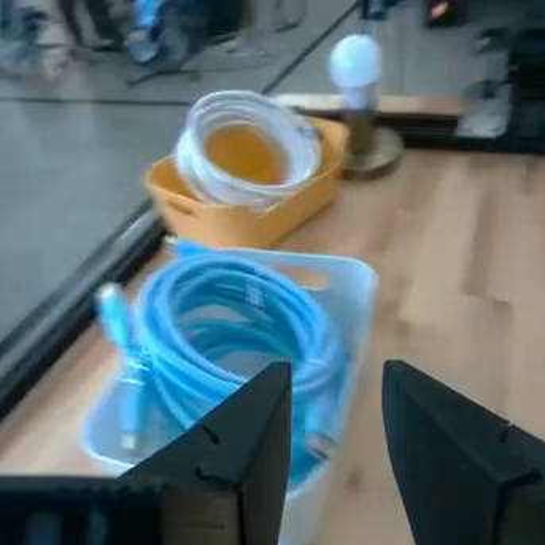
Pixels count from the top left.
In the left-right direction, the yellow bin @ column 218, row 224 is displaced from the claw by 75 millimetres to the left.
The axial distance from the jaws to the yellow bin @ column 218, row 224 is 394 millimetres.
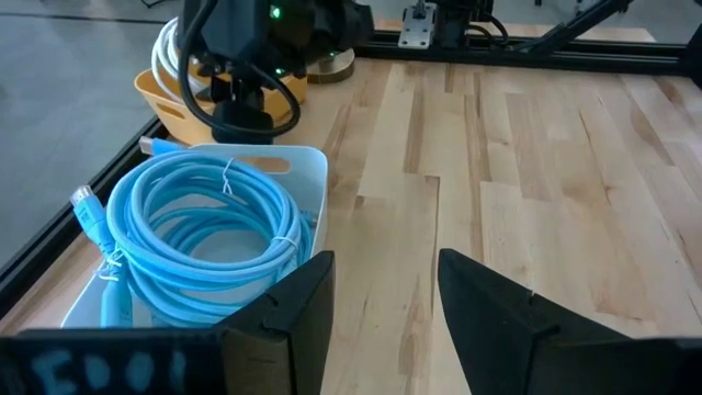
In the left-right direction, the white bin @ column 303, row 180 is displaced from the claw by 59 millimetres to the left.
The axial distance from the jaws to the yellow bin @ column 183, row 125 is 331 millimetres.
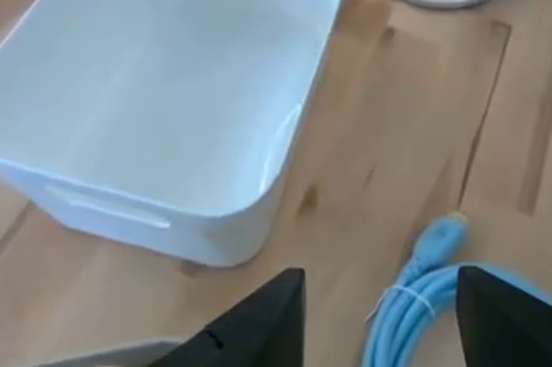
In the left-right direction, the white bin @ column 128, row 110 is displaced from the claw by 139 millimetres to the left.
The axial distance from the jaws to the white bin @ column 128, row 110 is 220 millimetres.
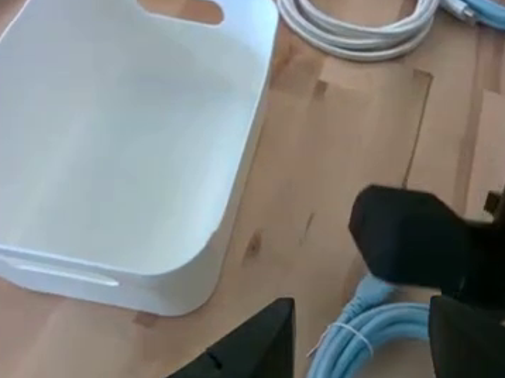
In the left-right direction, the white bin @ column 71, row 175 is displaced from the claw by 174 millimetres to the left.
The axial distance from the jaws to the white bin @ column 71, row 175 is 195 millimetres.
